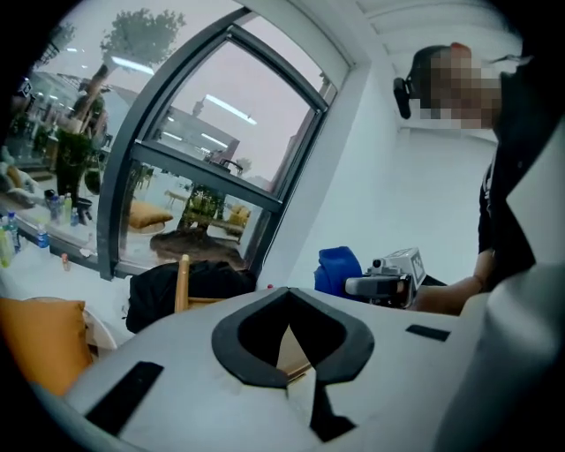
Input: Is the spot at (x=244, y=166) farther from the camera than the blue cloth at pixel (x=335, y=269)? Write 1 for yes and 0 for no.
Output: 1
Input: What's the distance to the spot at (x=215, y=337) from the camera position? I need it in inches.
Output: 1.7in
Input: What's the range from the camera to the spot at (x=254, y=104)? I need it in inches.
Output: 22.8in
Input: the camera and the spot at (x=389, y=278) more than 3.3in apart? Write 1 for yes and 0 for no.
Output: 1
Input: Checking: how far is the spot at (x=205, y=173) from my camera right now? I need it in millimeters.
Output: 555mm
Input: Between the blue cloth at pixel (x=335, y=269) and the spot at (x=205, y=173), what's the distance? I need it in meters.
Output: 0.661m
